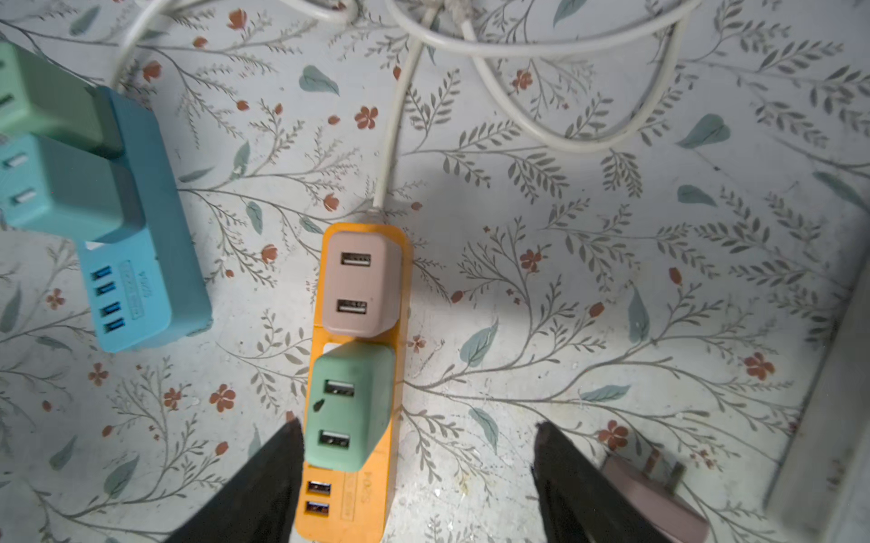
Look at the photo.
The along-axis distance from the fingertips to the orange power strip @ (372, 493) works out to 3 centimetres.
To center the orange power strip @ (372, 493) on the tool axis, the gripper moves 2 centimetres left and 8 centimetres down.
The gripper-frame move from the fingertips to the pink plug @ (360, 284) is 2 centimetres left, 3 centimetres up and 5 centimetres forward.
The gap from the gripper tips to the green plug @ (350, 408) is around 3 centimetres.
